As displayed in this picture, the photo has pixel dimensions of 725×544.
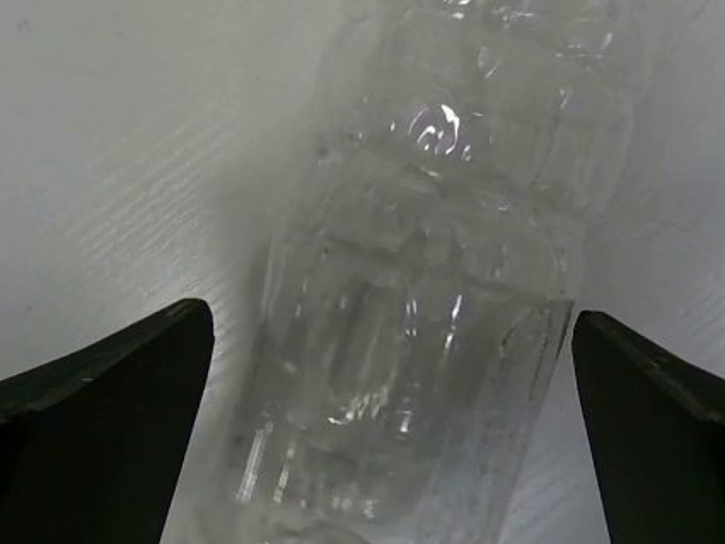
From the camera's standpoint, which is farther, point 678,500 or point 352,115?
point 352,115

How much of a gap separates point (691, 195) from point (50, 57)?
168 millimetres

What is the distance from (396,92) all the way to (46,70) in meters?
0.09

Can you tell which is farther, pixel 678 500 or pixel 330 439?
pixel 330 439

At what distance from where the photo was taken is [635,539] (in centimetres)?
10.7

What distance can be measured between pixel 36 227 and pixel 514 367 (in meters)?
0.13

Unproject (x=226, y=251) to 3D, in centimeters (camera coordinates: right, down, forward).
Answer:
(-3.5, -0.5, 17.6)

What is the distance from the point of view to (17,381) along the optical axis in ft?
0.33

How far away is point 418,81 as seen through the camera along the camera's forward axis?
0.17 m

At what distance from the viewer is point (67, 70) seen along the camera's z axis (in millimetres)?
173

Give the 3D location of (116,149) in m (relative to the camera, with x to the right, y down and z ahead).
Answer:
(-0.062, -0.031, 0.175)

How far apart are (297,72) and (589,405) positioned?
106mm

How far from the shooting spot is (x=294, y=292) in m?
0.17

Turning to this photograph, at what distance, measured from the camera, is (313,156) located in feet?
0.56

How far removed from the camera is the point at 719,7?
16.2 centimetres

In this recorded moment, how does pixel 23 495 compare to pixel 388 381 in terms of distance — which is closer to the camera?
pixel 23 495

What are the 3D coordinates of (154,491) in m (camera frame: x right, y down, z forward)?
(-0.037, 0.040, 0.126)

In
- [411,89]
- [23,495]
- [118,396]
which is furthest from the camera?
[411,89]

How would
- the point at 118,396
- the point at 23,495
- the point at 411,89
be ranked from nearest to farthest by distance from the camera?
the point at 23,495 < the point at 118,396 < the point at 411,89

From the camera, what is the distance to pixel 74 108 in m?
0.17

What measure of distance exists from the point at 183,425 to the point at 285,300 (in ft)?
0.15

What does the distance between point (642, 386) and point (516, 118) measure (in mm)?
84

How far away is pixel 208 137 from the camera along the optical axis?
17.3 centimetres
